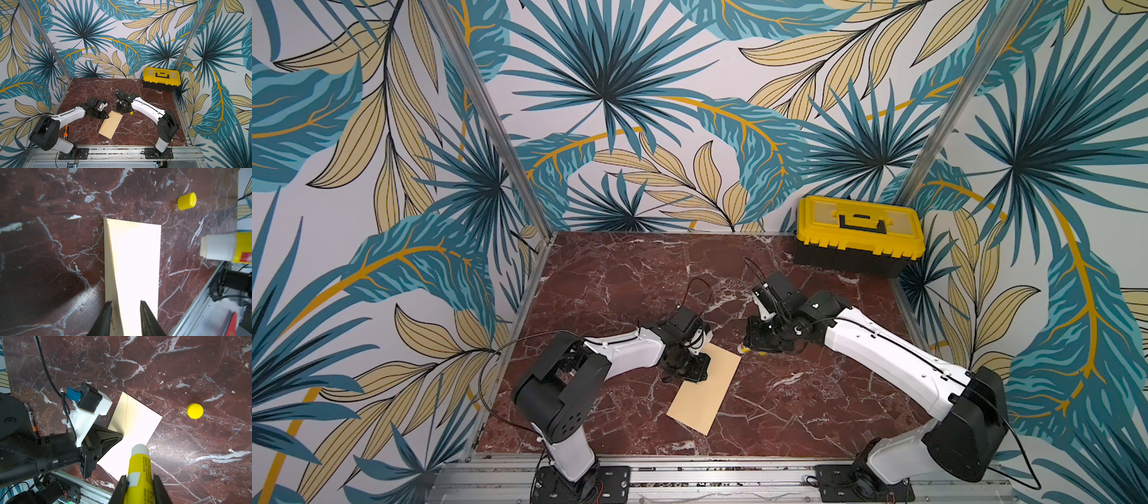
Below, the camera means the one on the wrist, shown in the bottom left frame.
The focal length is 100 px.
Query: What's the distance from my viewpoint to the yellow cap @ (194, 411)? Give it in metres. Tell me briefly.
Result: Close to 0.175 m.
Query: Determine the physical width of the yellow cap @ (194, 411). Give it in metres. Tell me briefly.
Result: Somewhere near 0.027 m.
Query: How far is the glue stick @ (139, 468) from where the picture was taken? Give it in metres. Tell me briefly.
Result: Around 0.095 m.
